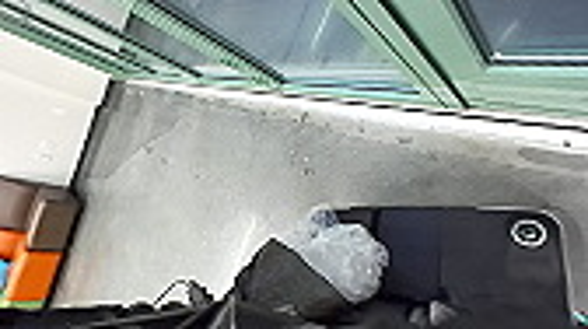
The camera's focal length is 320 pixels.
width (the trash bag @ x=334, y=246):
5 inches.
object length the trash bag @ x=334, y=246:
9 inches.
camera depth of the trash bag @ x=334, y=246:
28 inches.
